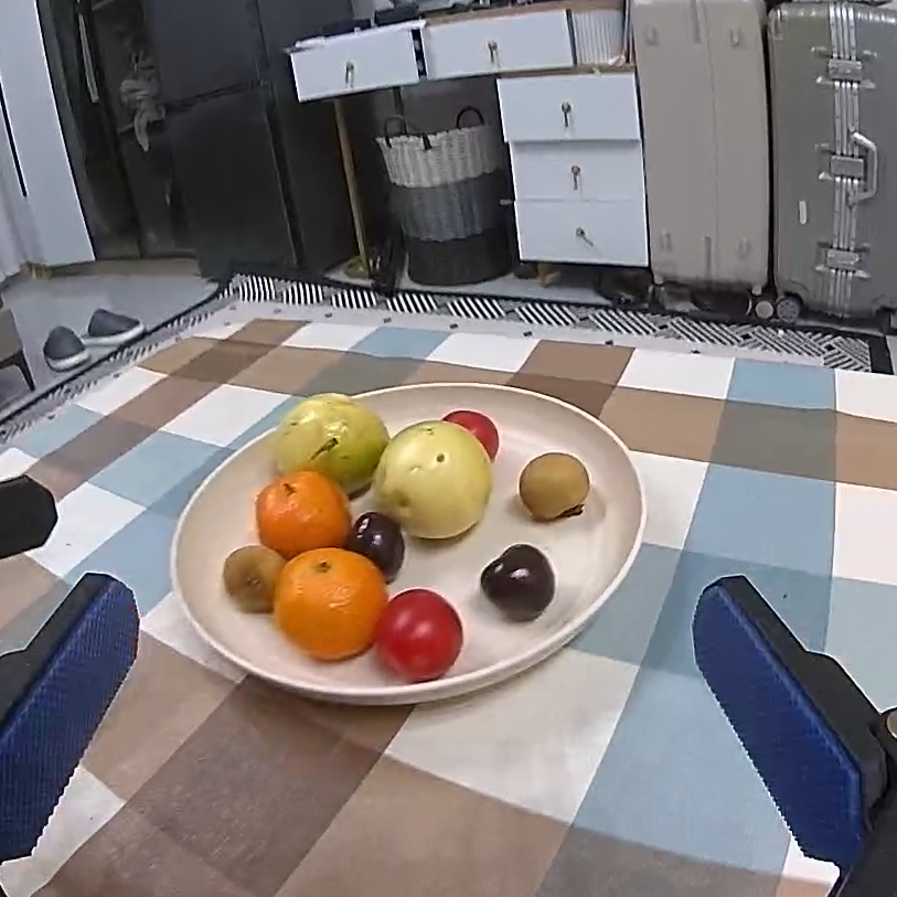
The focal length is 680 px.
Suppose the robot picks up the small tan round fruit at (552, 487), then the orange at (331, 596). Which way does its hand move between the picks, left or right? left
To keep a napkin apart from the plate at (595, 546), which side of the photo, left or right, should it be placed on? left
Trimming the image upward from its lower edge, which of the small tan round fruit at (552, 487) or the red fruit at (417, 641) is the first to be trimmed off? the red fruit
